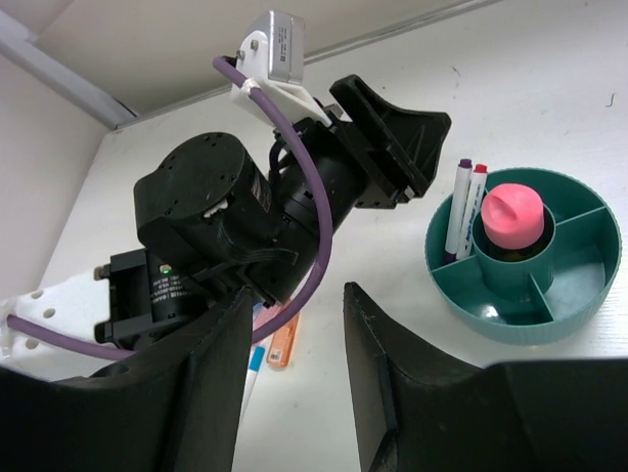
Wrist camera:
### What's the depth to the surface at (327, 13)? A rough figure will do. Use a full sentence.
From the lens, the surface at (327, 13) is about 69 centimetres away.

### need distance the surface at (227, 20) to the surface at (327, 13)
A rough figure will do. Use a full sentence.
A string stretched from the surface at (227, 20) to the surface at (327, 13) would measure 19 centimetres.

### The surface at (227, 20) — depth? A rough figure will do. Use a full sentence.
In this image, the depth of the surface at (227, 20) is roughly 73 centimetres.

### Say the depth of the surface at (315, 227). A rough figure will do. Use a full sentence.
The distance between the lens and the surface at (315, 227) is 26 centimetres.

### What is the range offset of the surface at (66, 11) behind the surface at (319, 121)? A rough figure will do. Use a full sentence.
From the viewpoint, the surface at (66, 11) is farther than the surface at (319, 121) by approximately 52 centimetres.

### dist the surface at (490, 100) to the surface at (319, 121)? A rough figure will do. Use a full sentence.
distance from the surface at (490, 100) to the surface at (319, 121) is roughly 36 centimetres

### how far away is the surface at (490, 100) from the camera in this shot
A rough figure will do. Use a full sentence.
The surface at (490, 100) appears at a camera distance of 53 centimetres.

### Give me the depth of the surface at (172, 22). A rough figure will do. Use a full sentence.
Relative to the camera, the surface at (172, 22) sits at a depth of 75 centimetres.

